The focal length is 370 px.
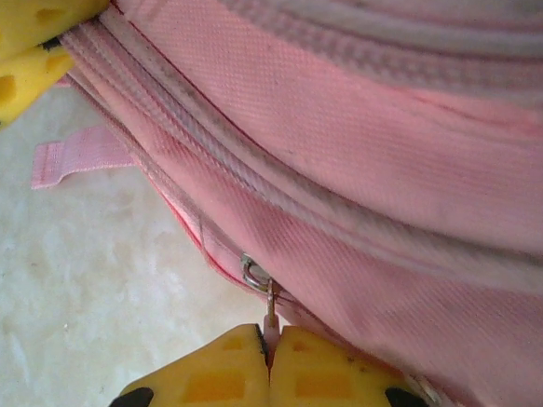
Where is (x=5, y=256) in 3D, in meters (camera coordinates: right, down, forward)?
(-0.154, 0.031, 0.208)

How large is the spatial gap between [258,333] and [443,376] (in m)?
0.040

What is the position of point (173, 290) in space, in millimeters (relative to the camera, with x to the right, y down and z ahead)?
(-40, 35, 148)

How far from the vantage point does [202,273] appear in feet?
0.468

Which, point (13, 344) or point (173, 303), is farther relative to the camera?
point (13, 344)

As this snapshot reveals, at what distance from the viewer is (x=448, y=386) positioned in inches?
2.59

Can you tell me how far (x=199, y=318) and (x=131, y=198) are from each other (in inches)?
2.61

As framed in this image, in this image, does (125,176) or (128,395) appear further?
(125,176)

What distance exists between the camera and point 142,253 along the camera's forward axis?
0.523 feet

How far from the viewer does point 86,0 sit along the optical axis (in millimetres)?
76

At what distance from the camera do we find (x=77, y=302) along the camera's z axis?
0.566 feet

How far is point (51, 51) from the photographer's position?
0.270 ft

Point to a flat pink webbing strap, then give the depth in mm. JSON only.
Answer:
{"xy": [78, 159], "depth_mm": 189}

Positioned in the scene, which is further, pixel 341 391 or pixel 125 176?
pixel 125 176

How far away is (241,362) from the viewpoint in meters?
0.072

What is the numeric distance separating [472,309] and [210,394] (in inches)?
1.94

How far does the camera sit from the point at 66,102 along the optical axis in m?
0.209
